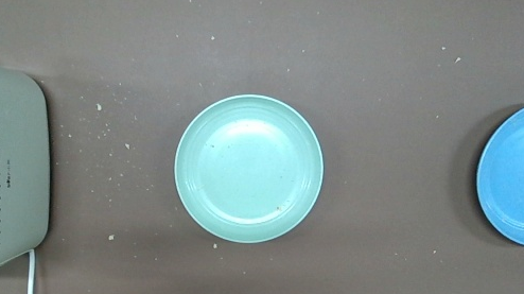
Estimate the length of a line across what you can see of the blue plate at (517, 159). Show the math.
Physical size ≈ 17.1 cm
Opposite edges: (515, 113), (515, 241)
Apparent size = 241 - 113 = 128 px
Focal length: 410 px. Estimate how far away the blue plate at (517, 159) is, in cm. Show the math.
Distance = focal length · physical size / apparent size = 410 · 17.1 / 128 = 54.8 cm
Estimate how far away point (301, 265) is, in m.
0.591
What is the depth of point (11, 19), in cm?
55.2
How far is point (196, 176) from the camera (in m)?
0.569
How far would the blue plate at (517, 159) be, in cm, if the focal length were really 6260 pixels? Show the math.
Distance = focal length · physical size / apparent size = 6260 · 17.1 / 128 = 836.3 cm
